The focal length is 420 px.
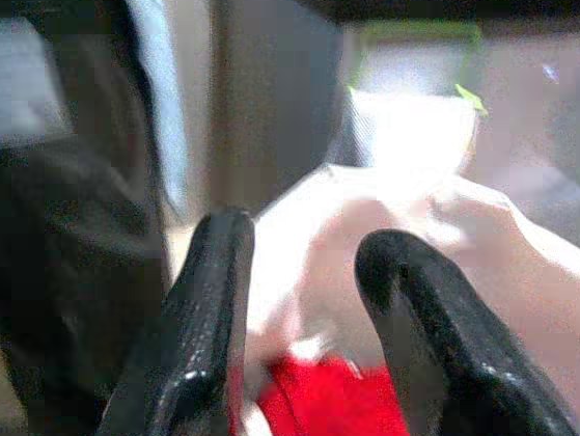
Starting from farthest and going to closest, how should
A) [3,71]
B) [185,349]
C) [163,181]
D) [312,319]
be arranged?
[312,319], [163,181], [3,71], [185,349]

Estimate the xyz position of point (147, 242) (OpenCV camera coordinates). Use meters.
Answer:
(-0.106, 0.018, 0.309)

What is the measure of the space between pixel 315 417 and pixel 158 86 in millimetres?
308

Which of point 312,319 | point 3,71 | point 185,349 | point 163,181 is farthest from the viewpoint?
point 312,319

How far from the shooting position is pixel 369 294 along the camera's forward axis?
0.098 meters

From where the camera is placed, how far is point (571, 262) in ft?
0.960

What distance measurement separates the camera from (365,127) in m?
0.483

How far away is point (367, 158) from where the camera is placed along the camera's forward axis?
48.7 centimetres

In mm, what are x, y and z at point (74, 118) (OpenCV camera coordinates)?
(-115, -53, 219)

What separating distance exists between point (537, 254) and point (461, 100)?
307 mm

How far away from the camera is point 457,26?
48.7 cm

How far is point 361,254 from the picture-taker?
100 millimetres

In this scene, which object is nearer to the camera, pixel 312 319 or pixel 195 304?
pixel 195 304

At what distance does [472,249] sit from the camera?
35.3 centimetres

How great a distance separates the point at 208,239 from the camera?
0.265 ft

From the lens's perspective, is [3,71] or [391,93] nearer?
[3,71]

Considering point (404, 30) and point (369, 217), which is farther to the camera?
point (404, 30)

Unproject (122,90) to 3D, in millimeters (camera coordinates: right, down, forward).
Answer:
(-93, -70, 227)

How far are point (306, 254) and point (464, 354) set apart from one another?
28.1 centimetres

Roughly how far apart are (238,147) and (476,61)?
0.505m

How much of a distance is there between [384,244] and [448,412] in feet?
0.118

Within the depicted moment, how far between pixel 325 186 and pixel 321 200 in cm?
1.3

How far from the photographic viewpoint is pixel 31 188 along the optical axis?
0.809ft
